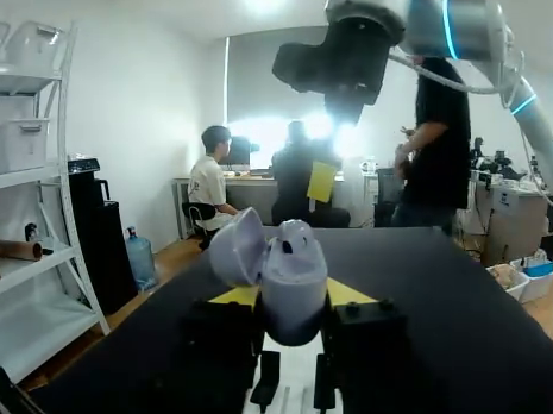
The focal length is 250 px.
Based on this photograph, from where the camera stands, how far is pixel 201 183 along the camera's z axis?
1763 millimetres

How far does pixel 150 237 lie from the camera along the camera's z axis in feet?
7.29

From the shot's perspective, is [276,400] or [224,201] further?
[224,201]

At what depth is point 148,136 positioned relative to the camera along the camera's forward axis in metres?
2.10

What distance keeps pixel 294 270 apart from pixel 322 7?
2.85 metres

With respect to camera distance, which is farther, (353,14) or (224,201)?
(224,201)

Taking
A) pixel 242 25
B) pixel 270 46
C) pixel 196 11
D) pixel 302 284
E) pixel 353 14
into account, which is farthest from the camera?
pixel 270 46

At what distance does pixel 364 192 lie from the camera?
261.2cm

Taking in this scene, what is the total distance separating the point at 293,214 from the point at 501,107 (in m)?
2.96

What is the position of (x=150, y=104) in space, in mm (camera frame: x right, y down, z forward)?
(-1239, -961, 2056)

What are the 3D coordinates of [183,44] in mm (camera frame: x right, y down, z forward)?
(-1118, -1846, 2318)

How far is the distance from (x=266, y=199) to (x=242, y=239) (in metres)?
2.30

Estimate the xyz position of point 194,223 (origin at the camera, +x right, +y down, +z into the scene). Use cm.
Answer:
(-64.5, 13.3, 189.8)

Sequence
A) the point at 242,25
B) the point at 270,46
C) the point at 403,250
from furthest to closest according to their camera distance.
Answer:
the point at 270,46 > the point at 242,25 > the point at 403,250

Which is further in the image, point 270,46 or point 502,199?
point 270,46

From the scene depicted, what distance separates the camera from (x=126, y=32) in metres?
1.54

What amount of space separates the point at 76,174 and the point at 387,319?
1768mm

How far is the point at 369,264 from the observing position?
0.52 metres

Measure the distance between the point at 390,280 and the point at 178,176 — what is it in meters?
2.53

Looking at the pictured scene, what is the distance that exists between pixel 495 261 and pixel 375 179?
1340 mm

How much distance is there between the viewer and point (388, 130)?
255.3 cm

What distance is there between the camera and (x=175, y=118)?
95.90 inches

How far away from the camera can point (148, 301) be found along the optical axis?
39.8 centimetres
